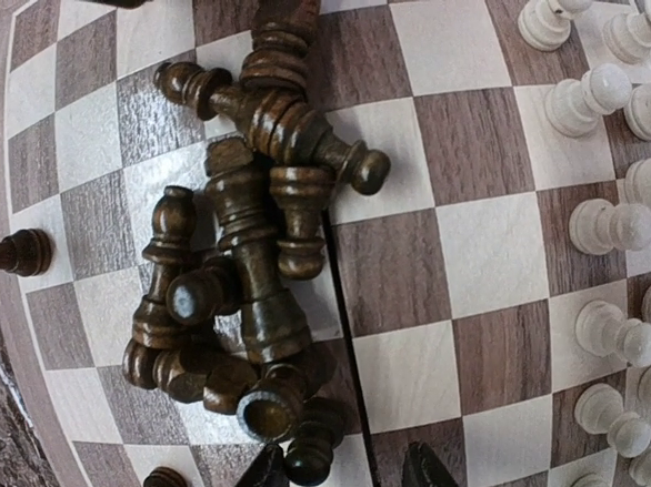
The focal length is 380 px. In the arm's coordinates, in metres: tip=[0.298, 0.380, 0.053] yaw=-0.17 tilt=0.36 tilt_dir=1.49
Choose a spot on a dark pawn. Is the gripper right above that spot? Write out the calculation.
Dark pawn: pixel (301, 191)
Going straight down, the gripper lands at: (346, 438)
Gap right in the image ≈ -0.009 m
Gap up in the image ≈ 0.069 m
Image right, in the arm's axes = (cos(yaw), sin(yaw)) = (cos(-0.17), sin(-0.17)) = (0.986, -0.169)
Image up, in the arm's axes = (-sin(yaw), cos(yaw)) = (0.169, 0.986)
Move = gap right * image right + gap up * image up = -0.009 * (0.986, -0.169) + 0.069 * (0.169, 0.986) = (0.003, 0.070) m
Goal = tip + move = (0.298, 0.380) + (0.003, 0.070) = (0.301, 0.450) m
Length of the move = sqrt(0.003^2 + 0.070^2) = 0.070 m
Lined up (within 0.02 m)? 0.070 >= 0.02, so no
